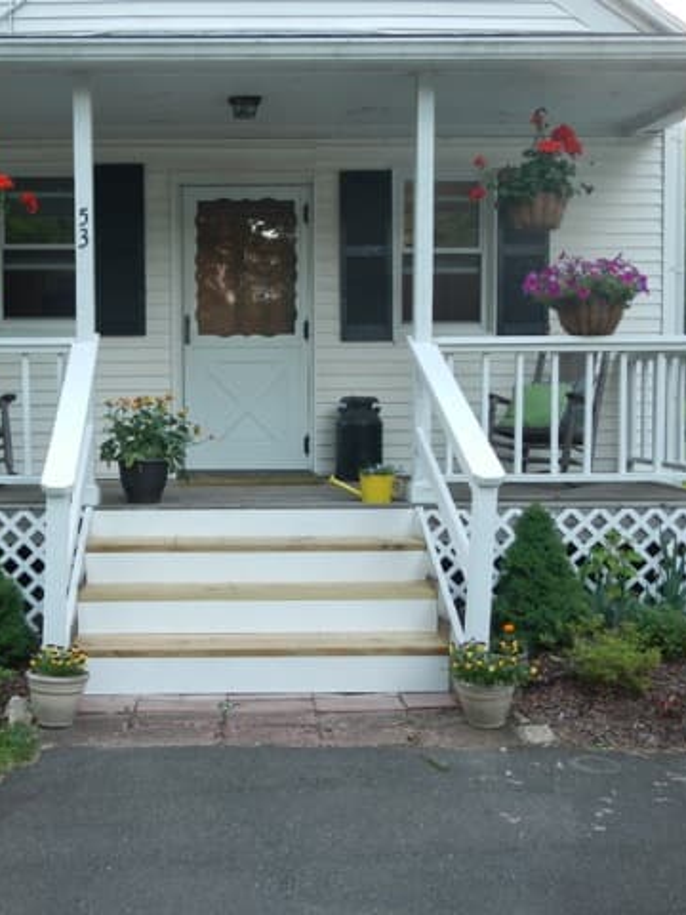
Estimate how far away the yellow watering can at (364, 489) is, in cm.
629.7
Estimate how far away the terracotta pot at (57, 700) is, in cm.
479.3
